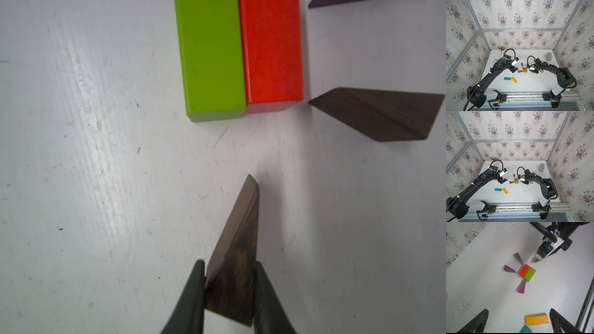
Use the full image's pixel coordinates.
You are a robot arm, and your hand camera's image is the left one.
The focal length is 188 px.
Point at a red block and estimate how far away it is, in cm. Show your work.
Position in the image: (272, 53)
Edge pixels: (243, 52), (302, 48)
Apparent size = √((302 - 243)² + (52 - 48)²) = 59 px
Actual size ≈ 3.0 cm
Distance = focal length · actual size / apparent size = 188 · 3.0 / 59 = 9.6 cm
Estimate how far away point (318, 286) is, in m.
0.139
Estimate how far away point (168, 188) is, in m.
0.122
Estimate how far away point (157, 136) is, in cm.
11.9
